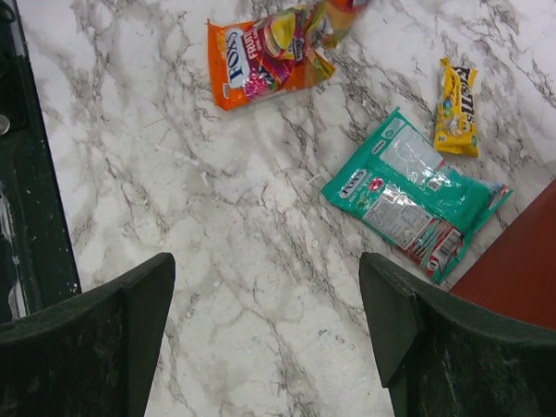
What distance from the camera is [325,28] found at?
1.611ft

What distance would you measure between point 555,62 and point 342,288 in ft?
1.35

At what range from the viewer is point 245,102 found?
0.45 metres

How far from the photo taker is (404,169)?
40.7 cm

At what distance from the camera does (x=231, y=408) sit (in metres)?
0.39

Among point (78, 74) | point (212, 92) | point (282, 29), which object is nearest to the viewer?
point (282, 29)

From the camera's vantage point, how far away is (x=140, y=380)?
111mm

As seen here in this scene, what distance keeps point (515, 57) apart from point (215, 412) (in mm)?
574

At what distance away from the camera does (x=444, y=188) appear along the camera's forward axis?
0.39 m

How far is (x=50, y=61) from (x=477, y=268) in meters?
0.59

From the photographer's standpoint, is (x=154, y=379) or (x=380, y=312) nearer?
(x=380, y=312)

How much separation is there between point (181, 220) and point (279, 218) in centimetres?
11.7

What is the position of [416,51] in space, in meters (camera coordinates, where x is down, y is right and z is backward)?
(-0.209, 0.183, -0.479)

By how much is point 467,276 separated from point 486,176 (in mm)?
136

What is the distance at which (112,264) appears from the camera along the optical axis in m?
0.43

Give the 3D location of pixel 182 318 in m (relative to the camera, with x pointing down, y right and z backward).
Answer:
(0.125, -0.108, -0.411)

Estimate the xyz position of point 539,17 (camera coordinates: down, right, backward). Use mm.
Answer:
(-259, 355, -486)

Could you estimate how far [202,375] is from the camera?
0.40m

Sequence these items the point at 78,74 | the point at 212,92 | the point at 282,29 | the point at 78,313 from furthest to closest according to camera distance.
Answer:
the point at 78,74 → the point at 212,92 → the point at 282,29 → the point at 78,313

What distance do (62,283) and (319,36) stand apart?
0.45m

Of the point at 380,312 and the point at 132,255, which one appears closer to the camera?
the point at 380,312

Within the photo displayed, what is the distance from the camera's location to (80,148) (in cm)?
46.3

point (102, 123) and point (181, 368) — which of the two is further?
point (102, 123)
